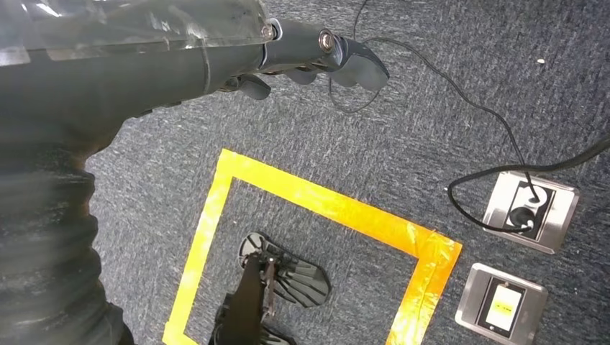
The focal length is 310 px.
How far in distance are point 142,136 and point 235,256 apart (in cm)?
46.5

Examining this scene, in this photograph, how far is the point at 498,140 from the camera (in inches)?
21.10

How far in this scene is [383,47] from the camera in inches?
24.66

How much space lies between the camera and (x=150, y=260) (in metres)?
0.864

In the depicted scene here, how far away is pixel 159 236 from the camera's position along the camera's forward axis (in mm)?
854

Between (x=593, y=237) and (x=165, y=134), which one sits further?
(x=165, y=134)

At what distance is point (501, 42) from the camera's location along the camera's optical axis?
543 millimetres

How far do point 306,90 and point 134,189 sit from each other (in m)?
0.596

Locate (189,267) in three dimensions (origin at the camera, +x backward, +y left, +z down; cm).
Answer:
(-80.4, 30.2, 25.3)

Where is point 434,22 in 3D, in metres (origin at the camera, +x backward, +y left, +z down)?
(-0.590, -0.246, -0.283)

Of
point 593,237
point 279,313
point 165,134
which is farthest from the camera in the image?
point 165,134

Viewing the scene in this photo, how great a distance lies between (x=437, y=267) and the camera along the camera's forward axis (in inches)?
22.04

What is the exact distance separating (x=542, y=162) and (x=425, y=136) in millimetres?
190

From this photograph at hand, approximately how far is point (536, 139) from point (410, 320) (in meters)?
0.388

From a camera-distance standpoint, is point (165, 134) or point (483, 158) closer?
point (483, 158)

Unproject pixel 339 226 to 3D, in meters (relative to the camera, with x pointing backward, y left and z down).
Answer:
(-0.639, -0.069, 0.117)

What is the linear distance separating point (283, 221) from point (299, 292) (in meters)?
0.155

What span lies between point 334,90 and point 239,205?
34.4 centimetres

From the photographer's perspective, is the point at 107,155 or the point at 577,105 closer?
the point at 577,105

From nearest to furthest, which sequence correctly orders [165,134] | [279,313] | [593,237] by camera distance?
[593,237] → [279,313] → [165,134]

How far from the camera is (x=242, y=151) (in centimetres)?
75.0

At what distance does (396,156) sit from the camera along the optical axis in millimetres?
602

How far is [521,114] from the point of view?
0.525 metres
